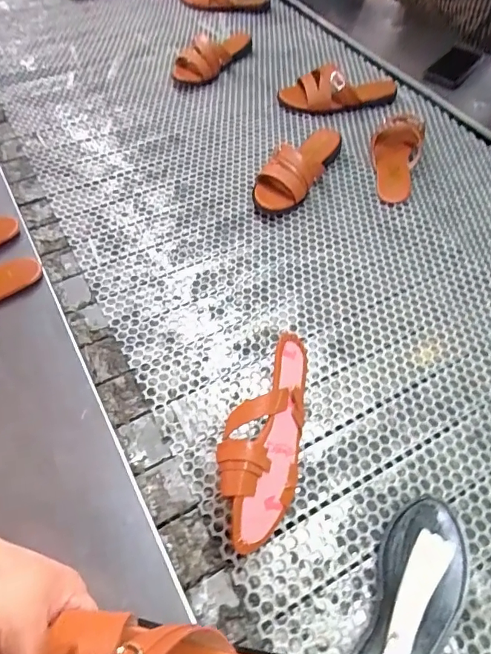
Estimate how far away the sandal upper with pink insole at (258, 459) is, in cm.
51.5
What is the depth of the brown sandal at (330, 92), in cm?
93.8
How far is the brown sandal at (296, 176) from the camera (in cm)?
78.0
